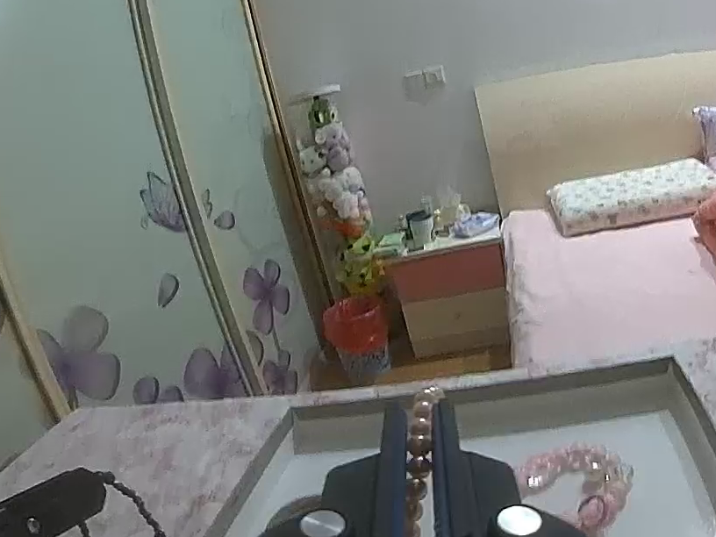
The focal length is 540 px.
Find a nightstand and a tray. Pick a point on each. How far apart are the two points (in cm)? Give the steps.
Nightstand: pixel (452, 289), depth ≈ 216.2 cm
Tray: pixel (641, 412), depth ≈ 38.5 cm
Gap across the image ≈ 9.2 cm
Depth gap = 216.2 - 38.5 = 177.7 cm
Distance = √(gap across the image² + depth gap²) = √(9.2² + 177.7²) = 177.9 cm
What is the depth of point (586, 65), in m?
2.12
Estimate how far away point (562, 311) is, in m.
1.34
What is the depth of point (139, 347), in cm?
131.2
